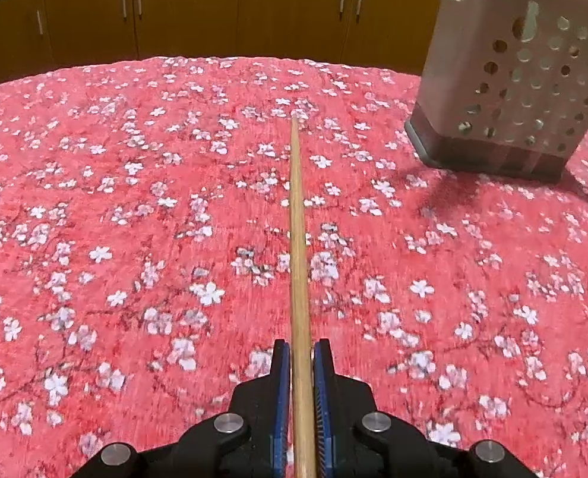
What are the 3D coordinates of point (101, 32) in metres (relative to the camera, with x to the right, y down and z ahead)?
(-0.716, -0.777, 1.074)

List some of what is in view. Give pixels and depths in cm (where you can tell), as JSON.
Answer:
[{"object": "wooden chopstick", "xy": [297, 229]}, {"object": "table", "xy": [64, 229], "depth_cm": 16.2}, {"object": "beige perforated utensil holder", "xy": [525, 93], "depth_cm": 17.8}]

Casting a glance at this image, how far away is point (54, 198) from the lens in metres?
0.177

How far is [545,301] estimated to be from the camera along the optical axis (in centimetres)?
15.4

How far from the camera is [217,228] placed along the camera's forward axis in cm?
17.0

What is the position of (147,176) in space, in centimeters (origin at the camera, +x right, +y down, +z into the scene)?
(-8.2, -3.6, 19.3)

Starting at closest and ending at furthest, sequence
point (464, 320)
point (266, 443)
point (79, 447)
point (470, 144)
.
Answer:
point (266, 443)
point (79, 447)
point (464, 320)
point (470, 144)

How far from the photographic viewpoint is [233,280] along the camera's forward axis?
5.93 inches

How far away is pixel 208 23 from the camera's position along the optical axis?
1113 millimetres

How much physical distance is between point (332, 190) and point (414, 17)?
127.6cm

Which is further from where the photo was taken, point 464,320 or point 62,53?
point 62,53

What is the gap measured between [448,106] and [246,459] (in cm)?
20.5

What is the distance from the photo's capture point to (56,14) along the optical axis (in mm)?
972

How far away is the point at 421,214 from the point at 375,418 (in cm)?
13.7

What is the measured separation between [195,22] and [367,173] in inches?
48.06

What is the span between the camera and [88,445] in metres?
0.098

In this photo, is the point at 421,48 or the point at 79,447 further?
the point at 421,48

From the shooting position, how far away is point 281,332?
0.136 meters
